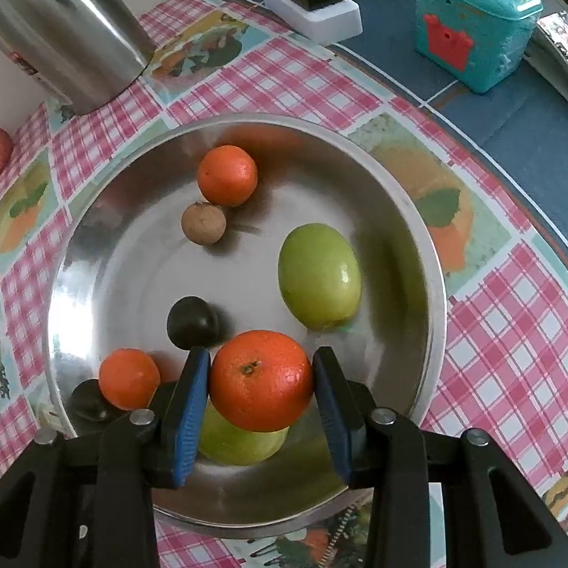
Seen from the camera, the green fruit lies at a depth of 131 millimeters.
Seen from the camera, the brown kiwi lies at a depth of 179 millimeters.
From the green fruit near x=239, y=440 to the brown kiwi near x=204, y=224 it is 114 millimeters.
